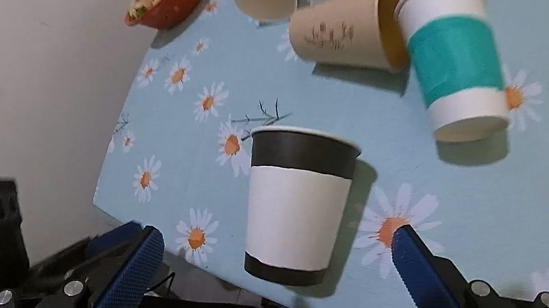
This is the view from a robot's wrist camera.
Would you mind estimating how wide the black-banded paper cup located at (300, 168) is? A rough figure will do.
=> 0.06 metres
